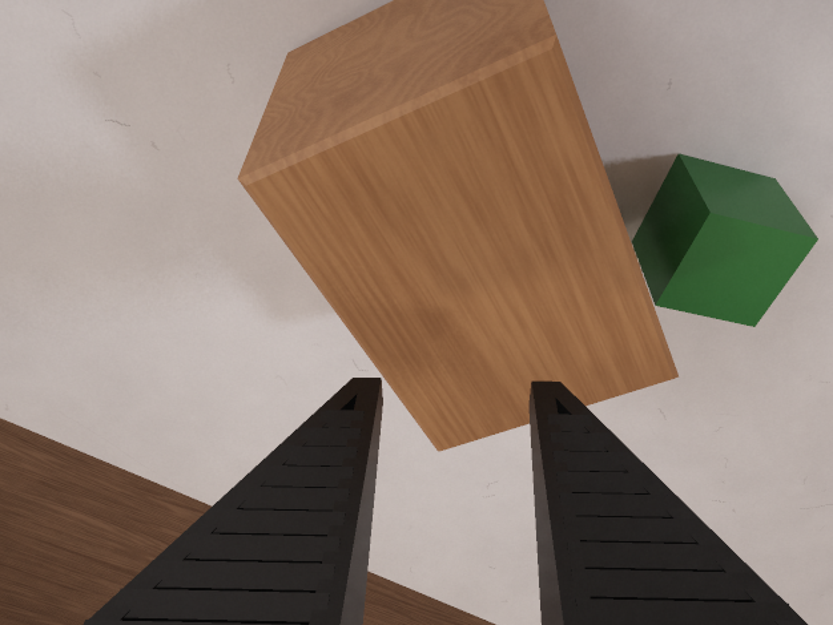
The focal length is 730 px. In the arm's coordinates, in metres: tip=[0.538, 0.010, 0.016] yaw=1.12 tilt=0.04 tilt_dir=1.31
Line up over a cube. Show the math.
Cube: pixel (720, 241)
Spot straight below the gripper: (453, 313)
Error right in the picture ≈ 0.062 m
Error up in the picture ≈ -0.004 m
Picture right, in the arm's axes = (cos(yaw), sin(yaw)) = (cos(1.12), sin(1.12)) = (0.436, 0.900)
Picture up, in the arm's axes = (-sin(yaw), cos(yaw)) = (-0.900, 0.436)
Move = error right × picture right + error up × picture up = 0.062 × (0.436, 0.900) + (-0.004) × (-0.900, 0.436) = (0.031, 0.054) m
New position = tip + move = (0.538, 0.010) + (0.031, 0.054) = (0.569, 0.064) m
Length of the move = √(0.031² + 0.054²) = 0.062 m
Lined up before moving (within 0.02 m)? 0.062 ≥ 0.02, so no
